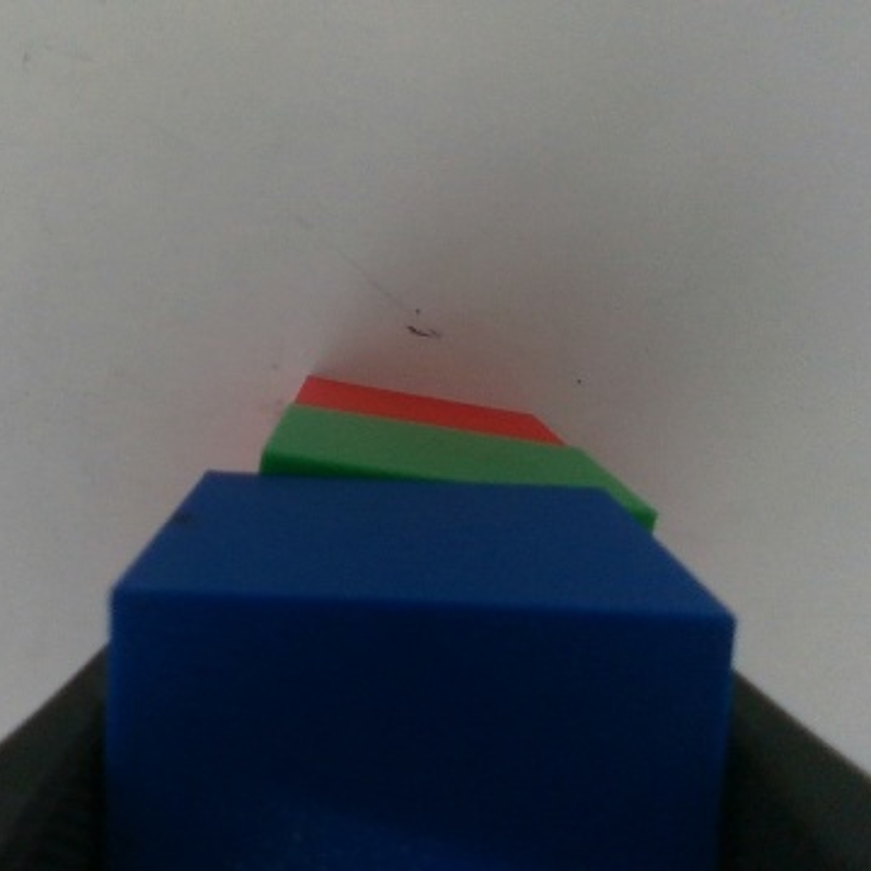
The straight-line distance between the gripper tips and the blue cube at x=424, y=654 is 0.034 m.
